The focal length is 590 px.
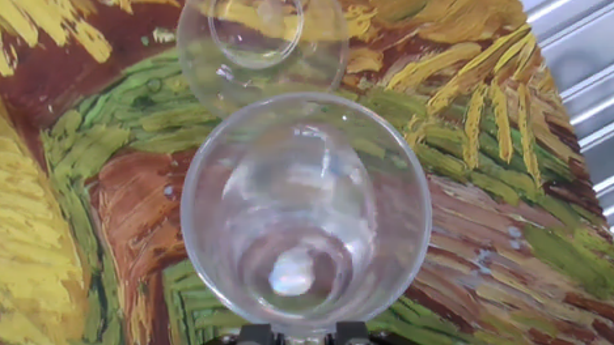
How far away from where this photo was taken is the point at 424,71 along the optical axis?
368mm

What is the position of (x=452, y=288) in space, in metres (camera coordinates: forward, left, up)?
(0.433, -0.106, -0.085)

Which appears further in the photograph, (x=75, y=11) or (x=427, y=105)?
(x=427, y=105)

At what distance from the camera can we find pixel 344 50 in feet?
1.17

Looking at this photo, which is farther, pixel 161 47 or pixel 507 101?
pixel 507 101

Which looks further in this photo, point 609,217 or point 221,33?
point 609,217

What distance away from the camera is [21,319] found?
39.7 centimetres

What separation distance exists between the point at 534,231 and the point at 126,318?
293 mm

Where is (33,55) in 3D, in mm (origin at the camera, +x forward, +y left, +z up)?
(334, 153, 66)

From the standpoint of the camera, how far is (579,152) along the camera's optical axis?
0.40 meters

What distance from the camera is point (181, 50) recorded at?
344mm

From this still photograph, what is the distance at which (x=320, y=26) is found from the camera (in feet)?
1.14

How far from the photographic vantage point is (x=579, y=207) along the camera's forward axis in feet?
1.38

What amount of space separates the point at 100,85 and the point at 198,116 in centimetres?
5.8

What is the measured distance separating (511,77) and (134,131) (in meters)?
0.24

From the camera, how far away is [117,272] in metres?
0.39

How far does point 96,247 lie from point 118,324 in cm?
6.1

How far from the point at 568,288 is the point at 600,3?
209 mm

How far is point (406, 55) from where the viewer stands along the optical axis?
14.26 inches

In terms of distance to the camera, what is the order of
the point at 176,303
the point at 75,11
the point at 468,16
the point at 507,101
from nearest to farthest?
the point at 75,11 < the point at 468,16 < the point at 507,101 < the point at 176,303

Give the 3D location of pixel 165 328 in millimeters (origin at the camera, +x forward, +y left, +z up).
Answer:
(414, 98, -109)

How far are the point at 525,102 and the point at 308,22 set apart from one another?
153 mm

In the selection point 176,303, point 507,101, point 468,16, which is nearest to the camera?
point 468,16
